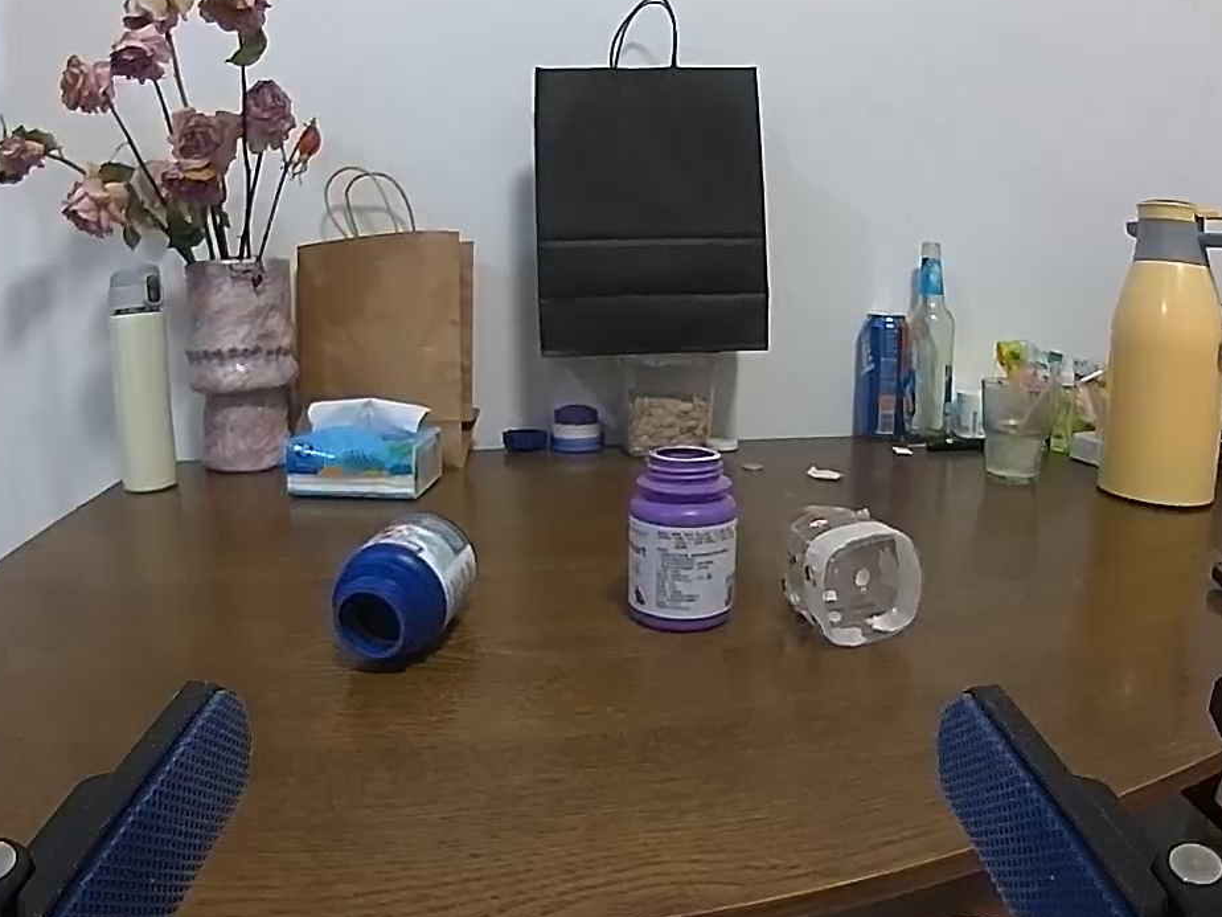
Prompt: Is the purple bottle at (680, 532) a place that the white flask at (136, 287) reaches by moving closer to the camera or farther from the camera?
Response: Closer.

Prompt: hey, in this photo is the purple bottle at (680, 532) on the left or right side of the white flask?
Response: Right.

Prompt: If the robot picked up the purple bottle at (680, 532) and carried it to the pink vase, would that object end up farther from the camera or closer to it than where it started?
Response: Farther.

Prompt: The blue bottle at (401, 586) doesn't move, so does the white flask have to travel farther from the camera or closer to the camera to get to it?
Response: Closer.

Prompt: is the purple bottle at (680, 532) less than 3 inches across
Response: Yes.

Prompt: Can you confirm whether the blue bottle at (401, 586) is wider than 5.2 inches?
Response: No.

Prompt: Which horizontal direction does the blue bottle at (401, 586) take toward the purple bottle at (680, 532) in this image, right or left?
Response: Right.

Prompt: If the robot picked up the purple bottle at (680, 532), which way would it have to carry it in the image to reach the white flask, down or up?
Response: Up.

